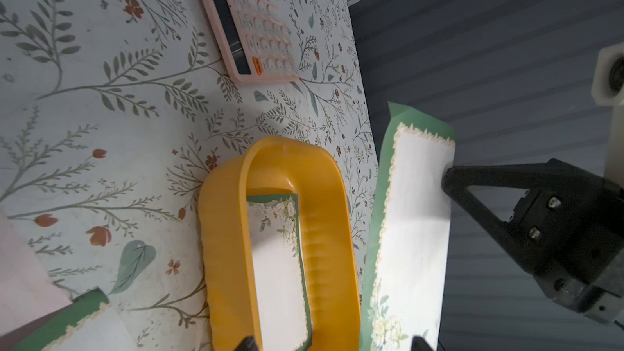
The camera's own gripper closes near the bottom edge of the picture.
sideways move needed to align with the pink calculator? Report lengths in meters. 0.084 to the left
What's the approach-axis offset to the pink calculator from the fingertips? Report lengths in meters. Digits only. 0.254
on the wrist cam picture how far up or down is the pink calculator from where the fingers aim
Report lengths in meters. 0.110 up
